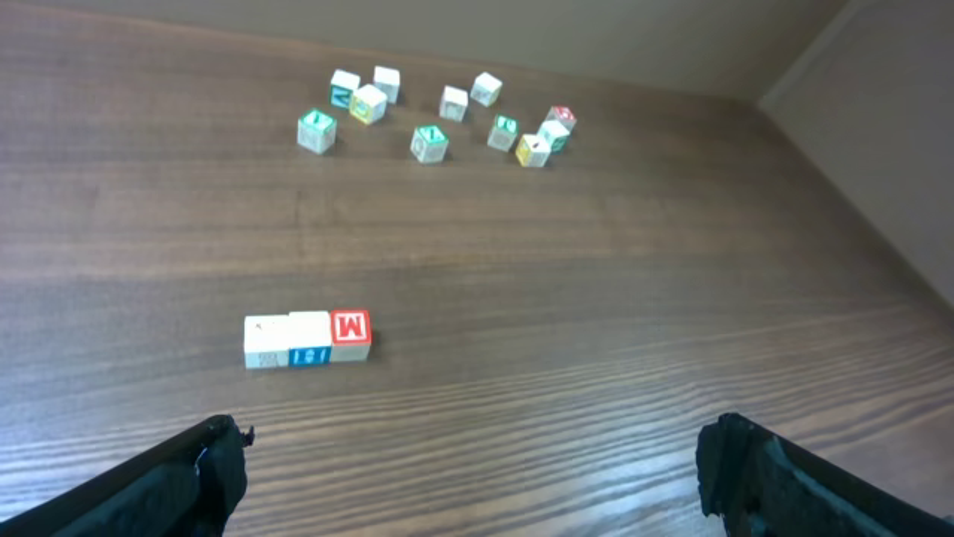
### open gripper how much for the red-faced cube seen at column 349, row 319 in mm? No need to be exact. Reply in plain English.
Approximately 29 mm.

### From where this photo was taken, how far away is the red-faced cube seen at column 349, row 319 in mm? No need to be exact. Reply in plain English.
I'd estimate 381 mm.

